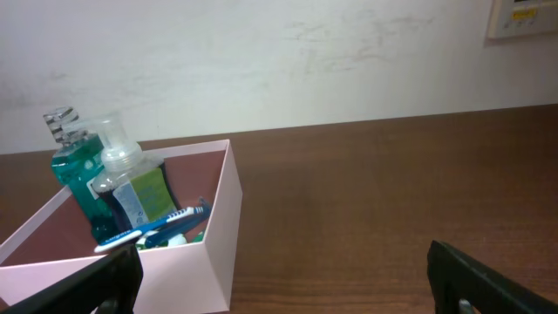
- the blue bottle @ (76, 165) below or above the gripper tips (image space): Above
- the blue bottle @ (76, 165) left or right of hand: Left
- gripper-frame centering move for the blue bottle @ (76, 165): 23 centimetres left and 7 centimetres down
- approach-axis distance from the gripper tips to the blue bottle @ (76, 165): 21 centimetres
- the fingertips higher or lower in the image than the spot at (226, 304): Higher
